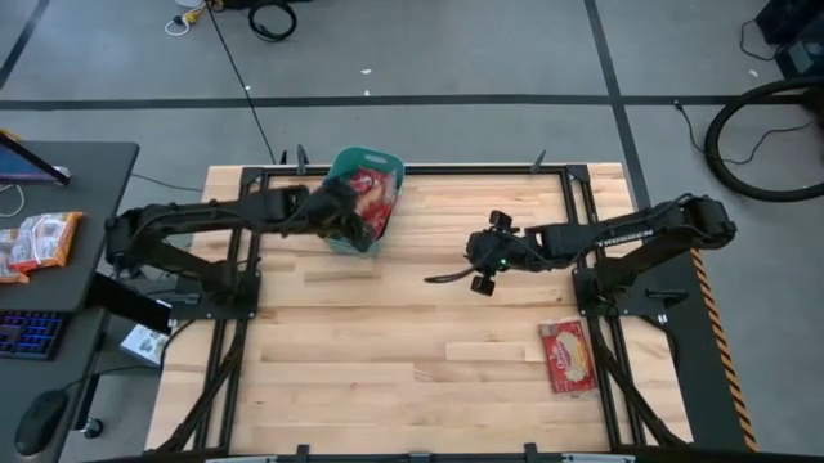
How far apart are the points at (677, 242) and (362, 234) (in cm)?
58.5
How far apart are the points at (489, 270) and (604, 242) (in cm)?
24.6
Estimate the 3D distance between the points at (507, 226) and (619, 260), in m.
0.250
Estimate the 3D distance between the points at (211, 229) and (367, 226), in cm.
27.9
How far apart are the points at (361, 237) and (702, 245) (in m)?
0.600
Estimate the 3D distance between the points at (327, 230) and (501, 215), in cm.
36.9
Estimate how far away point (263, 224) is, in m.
0.693
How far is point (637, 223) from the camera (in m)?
0.691
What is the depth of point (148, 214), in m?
0.651
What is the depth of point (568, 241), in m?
0.733
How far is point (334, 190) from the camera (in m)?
0.721
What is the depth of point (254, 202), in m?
0.700
